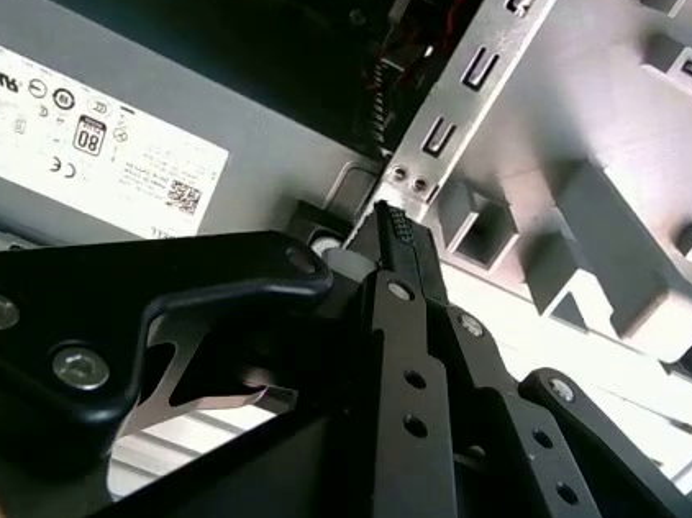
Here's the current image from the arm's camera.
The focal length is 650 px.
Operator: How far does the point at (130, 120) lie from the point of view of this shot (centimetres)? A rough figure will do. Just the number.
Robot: 20
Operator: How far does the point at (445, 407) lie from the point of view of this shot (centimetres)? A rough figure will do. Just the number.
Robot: 9
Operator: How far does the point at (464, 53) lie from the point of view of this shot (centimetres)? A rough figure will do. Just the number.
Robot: 18
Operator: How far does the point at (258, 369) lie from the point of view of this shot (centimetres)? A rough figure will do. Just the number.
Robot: 11
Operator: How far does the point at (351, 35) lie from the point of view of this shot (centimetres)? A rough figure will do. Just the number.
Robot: 33
